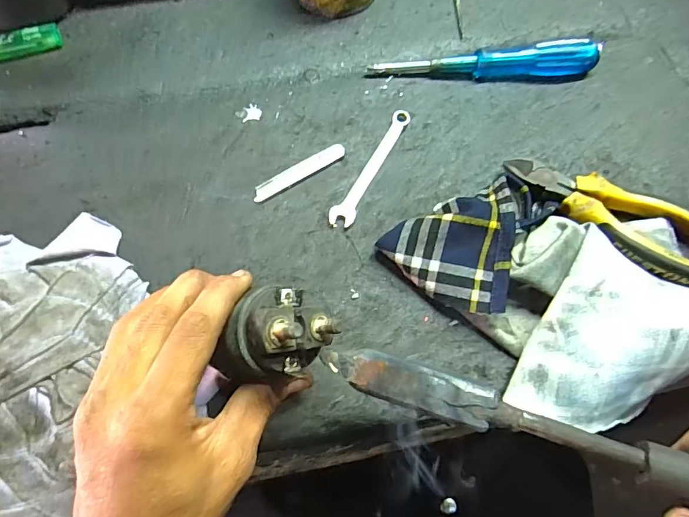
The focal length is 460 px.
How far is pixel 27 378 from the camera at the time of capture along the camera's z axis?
27.0 cm

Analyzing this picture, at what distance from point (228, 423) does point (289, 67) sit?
0.964 ft

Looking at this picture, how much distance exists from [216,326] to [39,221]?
0.674 ft

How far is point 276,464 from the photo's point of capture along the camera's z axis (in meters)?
0.300

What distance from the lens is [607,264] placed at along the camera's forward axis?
0.979ft

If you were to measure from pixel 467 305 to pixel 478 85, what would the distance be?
21.0 cm

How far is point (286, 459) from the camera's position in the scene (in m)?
0.298

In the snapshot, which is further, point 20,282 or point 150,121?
point 150,121

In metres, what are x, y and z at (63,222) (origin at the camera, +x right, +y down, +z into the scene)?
(-0.205, -0.026, 0.337)

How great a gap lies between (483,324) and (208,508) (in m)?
0.190

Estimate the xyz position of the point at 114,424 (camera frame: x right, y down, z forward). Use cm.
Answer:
(-9.7, 7.0, 19.6)

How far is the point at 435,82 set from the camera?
1.290 feet

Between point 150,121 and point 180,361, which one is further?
point 150,121

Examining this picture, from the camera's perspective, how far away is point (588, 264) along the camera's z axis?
0.966ft

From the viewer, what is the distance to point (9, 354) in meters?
0.277

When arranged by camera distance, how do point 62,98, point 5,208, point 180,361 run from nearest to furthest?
1. point 180,361
2. point 5,208
3. point 62,98

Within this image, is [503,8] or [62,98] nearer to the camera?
[62,98]

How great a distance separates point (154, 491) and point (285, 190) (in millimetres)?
215

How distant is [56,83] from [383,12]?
0.291m

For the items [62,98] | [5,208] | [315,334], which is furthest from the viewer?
[62,98]

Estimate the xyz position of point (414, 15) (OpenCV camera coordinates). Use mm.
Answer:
(65, -226, 423)

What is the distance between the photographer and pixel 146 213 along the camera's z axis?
34.4cm

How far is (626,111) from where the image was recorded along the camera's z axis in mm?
382
